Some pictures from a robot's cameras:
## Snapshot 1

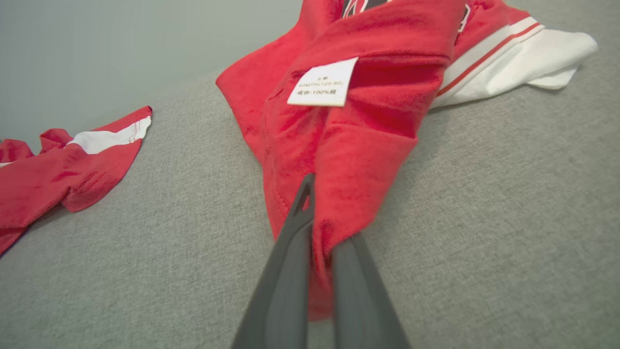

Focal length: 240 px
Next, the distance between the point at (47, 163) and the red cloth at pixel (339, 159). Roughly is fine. About 0.27 m.
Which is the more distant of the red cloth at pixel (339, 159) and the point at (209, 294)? the point at (209, 294)
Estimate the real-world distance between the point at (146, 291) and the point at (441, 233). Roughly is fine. Around 0.16 m.
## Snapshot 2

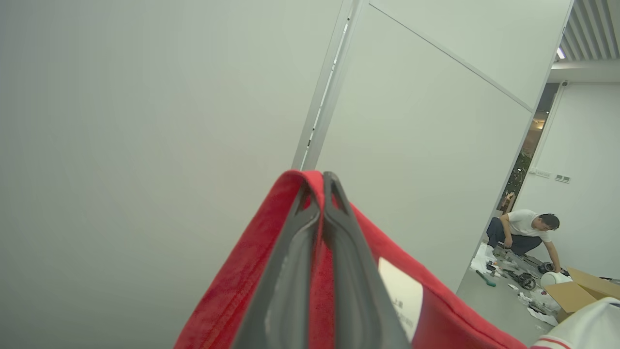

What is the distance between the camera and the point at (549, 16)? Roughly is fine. That's 0.95 m.
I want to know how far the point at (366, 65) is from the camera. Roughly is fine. The point at (366, 65) sits about 0.69 m away.
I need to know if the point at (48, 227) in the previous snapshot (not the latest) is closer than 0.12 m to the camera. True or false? False
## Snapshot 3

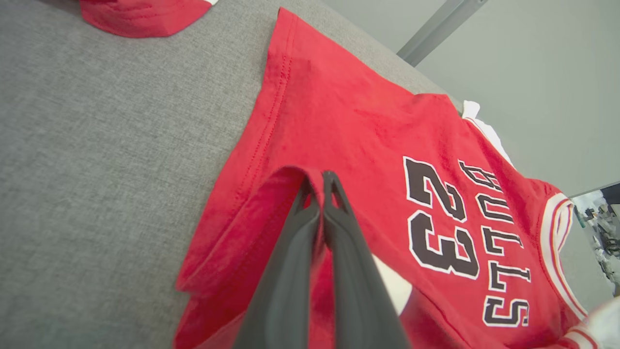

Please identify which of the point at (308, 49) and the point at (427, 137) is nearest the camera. The point at (308, 49), I think.
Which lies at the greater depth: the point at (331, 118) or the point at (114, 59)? The point at (331, 118) sits farther back.
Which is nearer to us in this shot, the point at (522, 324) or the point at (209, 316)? The point at (209, 316) sits closer.
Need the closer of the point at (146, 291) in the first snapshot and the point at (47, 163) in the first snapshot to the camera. The point at (146, 291) in the first snapshot.
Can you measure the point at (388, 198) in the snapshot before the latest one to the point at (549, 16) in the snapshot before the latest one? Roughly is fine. About 1.07 m, straight-line.
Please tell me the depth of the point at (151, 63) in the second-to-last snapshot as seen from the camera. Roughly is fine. It's about 0.48 m away.
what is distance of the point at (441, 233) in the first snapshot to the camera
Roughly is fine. Estimated at 0.12 m.
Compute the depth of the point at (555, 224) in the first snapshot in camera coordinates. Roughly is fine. Maybe 0.11 m.
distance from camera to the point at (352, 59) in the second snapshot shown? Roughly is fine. Approximately 0.67 m.
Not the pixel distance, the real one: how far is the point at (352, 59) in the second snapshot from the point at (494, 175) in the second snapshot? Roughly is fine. Estimated: 0.92 m.
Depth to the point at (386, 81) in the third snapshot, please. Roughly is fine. It's roughly 0.26 m from the lens.
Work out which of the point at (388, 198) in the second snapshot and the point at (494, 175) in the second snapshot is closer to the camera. The point at (388, 198) in the second snapshot is closest.
